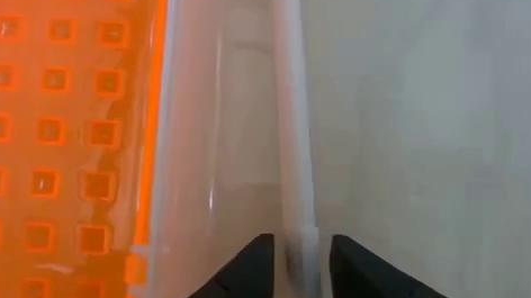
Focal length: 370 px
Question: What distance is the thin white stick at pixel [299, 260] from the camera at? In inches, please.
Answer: 4.5 inches.

